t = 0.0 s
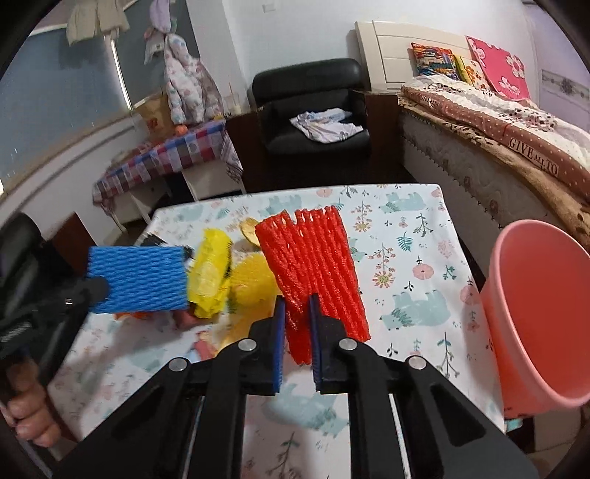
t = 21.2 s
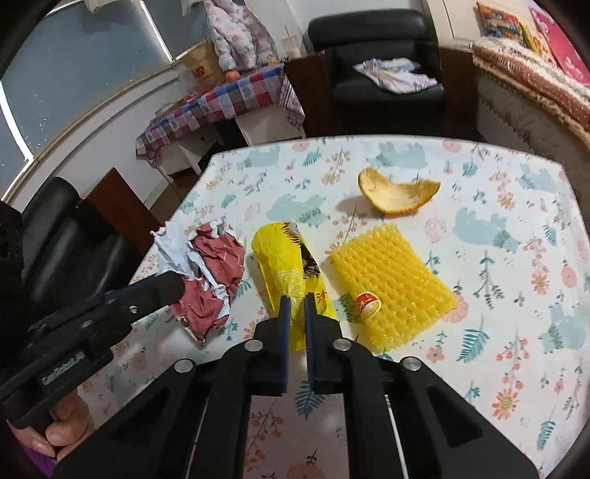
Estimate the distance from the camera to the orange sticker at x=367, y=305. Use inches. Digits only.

4.9

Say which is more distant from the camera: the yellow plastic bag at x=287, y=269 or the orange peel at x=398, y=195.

orange peel

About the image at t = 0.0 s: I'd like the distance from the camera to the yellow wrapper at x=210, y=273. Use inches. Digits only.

8.3

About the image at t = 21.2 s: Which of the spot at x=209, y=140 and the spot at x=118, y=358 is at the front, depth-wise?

spot at x=118, y=358

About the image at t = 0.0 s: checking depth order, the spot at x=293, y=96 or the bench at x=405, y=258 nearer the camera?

bench at x=405, y=258

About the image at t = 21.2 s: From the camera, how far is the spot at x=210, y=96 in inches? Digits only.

40.7

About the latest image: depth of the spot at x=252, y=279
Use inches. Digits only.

7.2

